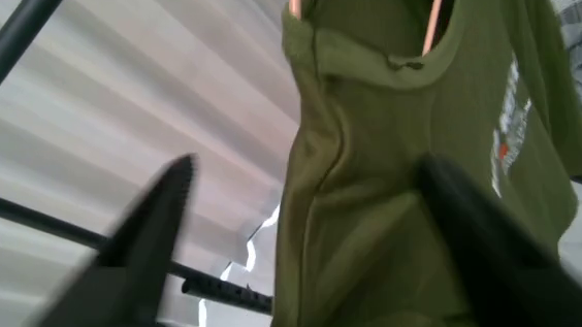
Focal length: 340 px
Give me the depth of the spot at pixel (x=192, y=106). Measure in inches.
Somewhere near 45.9in.
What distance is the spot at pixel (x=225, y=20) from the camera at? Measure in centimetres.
Approximately 110.0cm.
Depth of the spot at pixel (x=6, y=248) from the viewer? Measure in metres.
Maybe 1.013m.
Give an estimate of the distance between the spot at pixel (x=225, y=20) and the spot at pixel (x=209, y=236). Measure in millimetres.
About 846mm apart.
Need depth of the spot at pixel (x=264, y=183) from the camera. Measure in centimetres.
That's 145.5cm.
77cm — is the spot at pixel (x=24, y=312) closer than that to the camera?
No.
